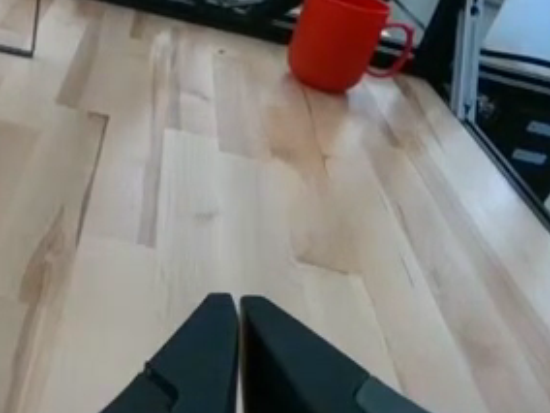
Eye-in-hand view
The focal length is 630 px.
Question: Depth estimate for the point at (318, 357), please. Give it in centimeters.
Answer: 8.0 cm

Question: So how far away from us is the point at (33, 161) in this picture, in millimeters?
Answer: 416 mm

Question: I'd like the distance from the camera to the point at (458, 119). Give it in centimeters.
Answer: 79.4 cm

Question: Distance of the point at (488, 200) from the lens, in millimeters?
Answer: 617 mm

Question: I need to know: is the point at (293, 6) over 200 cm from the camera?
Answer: nope

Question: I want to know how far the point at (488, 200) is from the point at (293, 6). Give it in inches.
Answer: 15.2 in

